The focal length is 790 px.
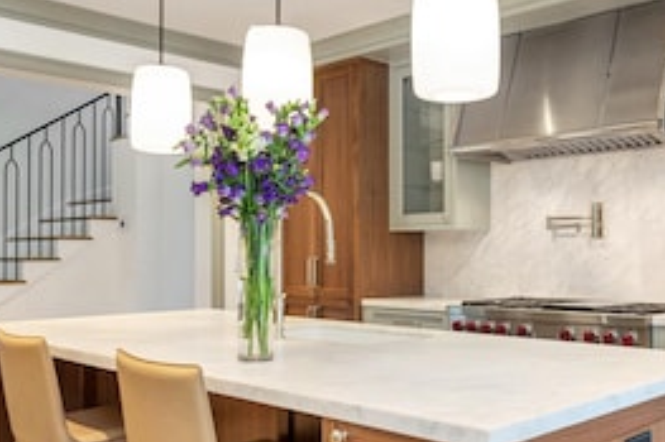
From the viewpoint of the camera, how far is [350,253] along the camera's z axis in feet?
16.0

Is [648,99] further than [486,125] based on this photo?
No

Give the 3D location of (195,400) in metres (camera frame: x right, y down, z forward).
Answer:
(-0.29, 0.39, 1.73)

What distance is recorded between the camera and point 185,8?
183 inches

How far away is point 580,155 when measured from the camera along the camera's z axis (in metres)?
4.39

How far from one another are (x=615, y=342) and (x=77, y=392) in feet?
7.46

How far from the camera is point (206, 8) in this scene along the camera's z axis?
4.64 meters

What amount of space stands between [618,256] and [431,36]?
2617 mm

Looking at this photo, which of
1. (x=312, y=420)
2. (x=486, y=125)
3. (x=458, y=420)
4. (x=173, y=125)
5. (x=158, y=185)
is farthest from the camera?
(x=158, y=185)

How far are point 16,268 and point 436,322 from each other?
406 cm

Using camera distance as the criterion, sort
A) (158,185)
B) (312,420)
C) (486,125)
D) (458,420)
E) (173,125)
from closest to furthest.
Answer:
1. (458,420)
2. (312,420)
3. (173,125)
4. (486,125)
5. (158,185)

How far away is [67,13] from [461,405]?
3903 millimetres

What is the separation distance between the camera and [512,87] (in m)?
4.29

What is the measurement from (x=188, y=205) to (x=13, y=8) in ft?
9.09

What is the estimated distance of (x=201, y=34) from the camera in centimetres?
517

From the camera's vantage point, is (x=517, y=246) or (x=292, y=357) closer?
(x=292, y=357)

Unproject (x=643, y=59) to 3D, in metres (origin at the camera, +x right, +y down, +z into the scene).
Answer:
(1.50, -0.77, 3.70)

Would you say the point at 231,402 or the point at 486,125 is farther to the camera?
the point at 486,125

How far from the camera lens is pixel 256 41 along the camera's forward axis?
2.63m

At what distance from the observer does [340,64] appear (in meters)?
5.10

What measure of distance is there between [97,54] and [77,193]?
339cm

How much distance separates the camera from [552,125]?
13.1 ft

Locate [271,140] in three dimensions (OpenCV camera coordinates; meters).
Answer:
(-0.16, -0.22, 2.26)
